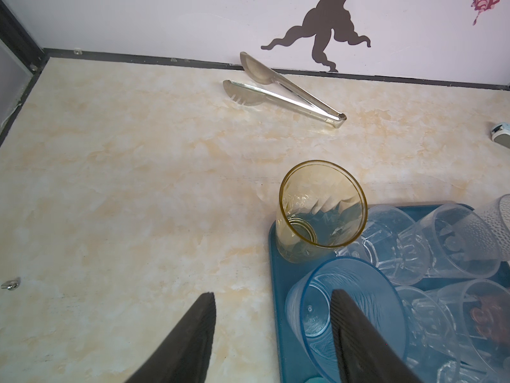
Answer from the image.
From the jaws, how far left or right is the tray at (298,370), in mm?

right 33 mm

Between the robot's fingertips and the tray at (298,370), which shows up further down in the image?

the tray at (298,370)

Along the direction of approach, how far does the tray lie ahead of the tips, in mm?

around 70 mm

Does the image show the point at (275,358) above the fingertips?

no

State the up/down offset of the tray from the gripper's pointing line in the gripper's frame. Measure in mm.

down 210 mm

